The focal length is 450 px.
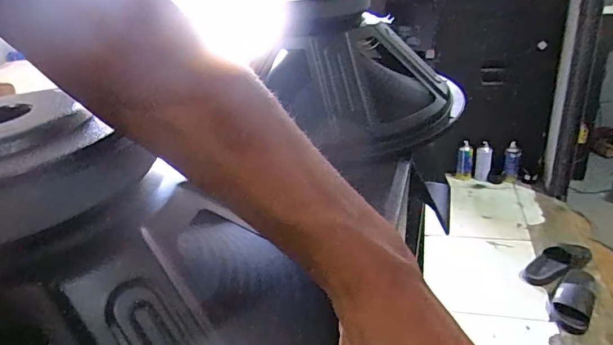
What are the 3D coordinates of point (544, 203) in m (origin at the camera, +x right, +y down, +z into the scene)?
(0.961, 0.124, 1.806)

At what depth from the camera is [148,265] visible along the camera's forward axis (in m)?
0.240

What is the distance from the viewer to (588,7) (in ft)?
5.402

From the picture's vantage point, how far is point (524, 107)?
188.5 centimetres

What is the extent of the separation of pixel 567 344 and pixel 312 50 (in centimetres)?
111.0

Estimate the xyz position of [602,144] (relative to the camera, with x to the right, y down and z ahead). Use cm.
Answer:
(129.3, -12.2, 195.8)

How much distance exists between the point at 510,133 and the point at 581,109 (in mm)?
288

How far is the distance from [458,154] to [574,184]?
1.617 feet

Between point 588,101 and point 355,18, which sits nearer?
point 355,18

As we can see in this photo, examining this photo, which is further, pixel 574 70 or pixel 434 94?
pixel 574 70

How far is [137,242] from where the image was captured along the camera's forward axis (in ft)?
0.792

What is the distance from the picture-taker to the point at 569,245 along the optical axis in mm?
1501

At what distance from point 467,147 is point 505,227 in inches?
16.34

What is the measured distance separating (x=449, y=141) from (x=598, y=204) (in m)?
0.621

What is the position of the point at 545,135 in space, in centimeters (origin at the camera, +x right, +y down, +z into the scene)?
(100.5, -15.7, 188.0)

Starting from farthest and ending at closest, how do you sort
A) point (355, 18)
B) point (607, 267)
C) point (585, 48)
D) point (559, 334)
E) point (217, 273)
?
point (585, 48)
point (607, 267)
point (559, 334)
point (355, 18)
point (217, 273)

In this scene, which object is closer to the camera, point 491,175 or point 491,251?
point 491,251

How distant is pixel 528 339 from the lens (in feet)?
4.074

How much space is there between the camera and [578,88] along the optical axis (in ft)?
5.929

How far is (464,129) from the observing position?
1980 millimetres

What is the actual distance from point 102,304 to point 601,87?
79.65 inches

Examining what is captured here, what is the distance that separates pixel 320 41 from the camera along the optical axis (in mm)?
647

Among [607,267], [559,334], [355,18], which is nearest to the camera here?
[355,18]
